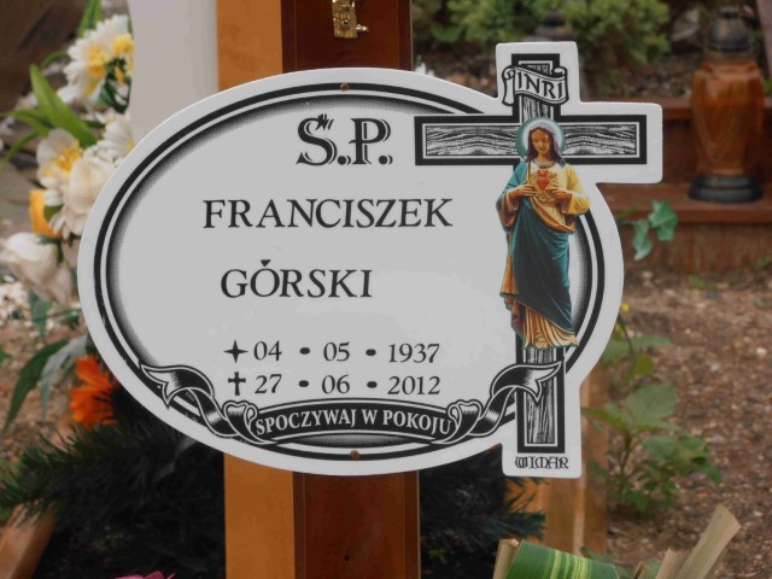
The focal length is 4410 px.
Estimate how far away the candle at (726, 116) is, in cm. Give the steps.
Opposite edges: (729, 6), (725, 203)
Physical size ≈ 29.4 cm
Apparent size = √((729 − 725)² + (203 − 6)²) = 197 px
Distance = focal length × physical size ÷ apparent size = 4410 × 29.4 ÷ 197 = 658.1 cm
